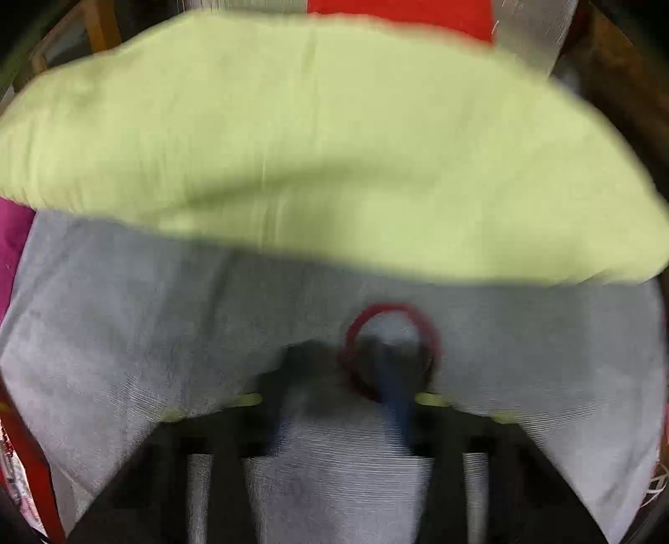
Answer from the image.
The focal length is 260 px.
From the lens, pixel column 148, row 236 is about 14.9 cm away.
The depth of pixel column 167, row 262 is 14.1 cm.
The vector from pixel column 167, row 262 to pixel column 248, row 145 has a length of 9.3 cm.
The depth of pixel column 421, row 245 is 13.3 cm.
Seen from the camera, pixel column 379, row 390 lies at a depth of 11.4 cm.
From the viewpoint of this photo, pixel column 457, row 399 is 11.1 cm away.
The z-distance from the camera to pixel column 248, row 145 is 10.1 cm.
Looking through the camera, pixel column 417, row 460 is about 9.9 cm away.
